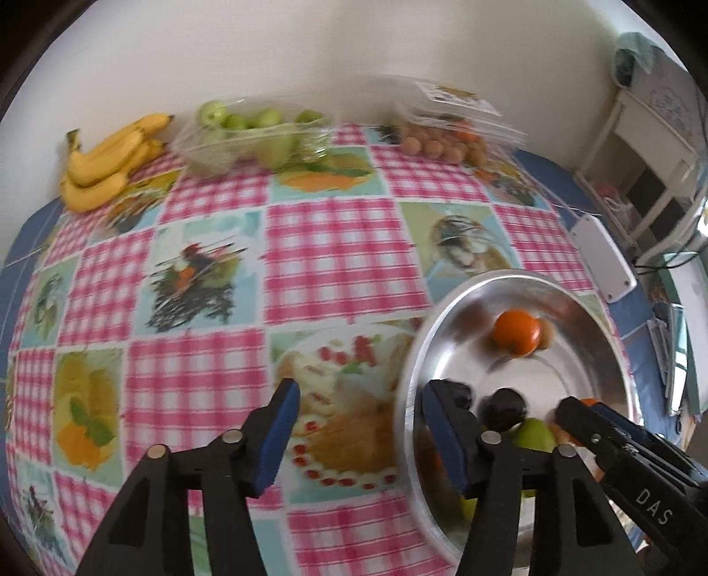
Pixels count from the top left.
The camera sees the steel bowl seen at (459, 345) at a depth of 0.19m.
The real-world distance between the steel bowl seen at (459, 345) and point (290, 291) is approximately 0.13m.
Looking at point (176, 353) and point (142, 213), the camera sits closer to point (176, 353).
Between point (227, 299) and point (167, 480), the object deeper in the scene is point (227, 299).
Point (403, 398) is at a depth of 0.14m.
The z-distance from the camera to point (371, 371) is 0.18m.
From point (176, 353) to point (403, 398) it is 0.16m.
